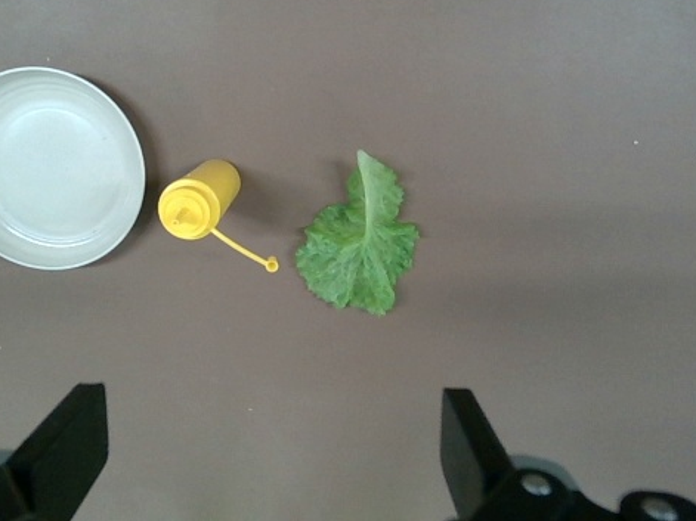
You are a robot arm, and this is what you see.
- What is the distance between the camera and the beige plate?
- roughly 0.57 m
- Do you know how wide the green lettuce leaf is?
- roughly 0.11 m
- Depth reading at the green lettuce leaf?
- roughly 0.56 m
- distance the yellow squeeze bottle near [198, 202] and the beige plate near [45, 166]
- roughly 0.23 m
